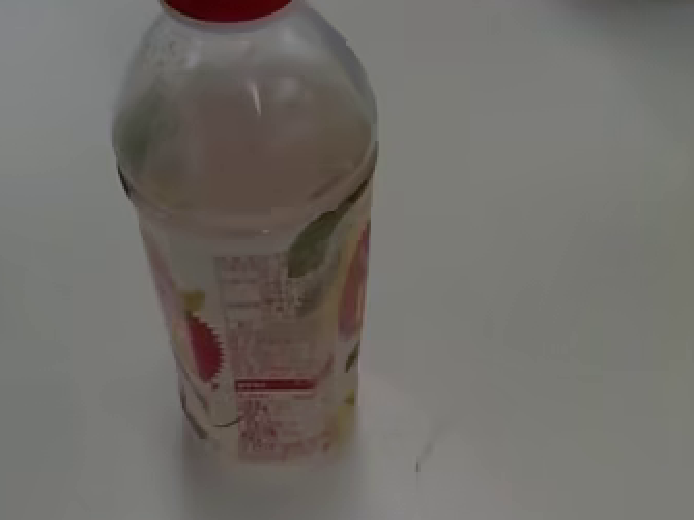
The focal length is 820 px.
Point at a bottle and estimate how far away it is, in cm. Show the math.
Position in the image: (247, 154)
Opposite edges: (112, 140), (374, 160)
Apparent size = √((374 - 112)² + (160 - 140)²) = 263 px
Physical size ≈ 6.3 cm
Depth = focal length · physical size / apparent size = 820 · 6.3 / 263 = 19.6 cm
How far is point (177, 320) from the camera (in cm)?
23.6
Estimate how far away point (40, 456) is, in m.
0.31
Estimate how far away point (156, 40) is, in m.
0.18
